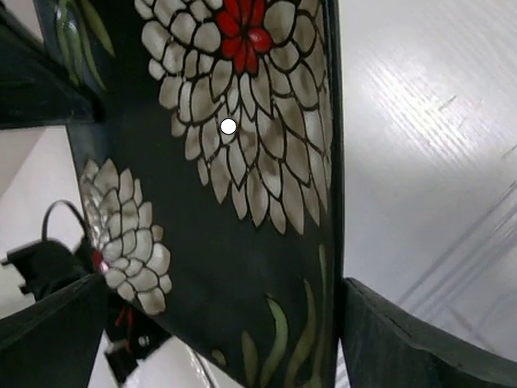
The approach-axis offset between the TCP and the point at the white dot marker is 0.056 metres.
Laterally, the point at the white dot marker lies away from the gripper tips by 0.002 metres right.
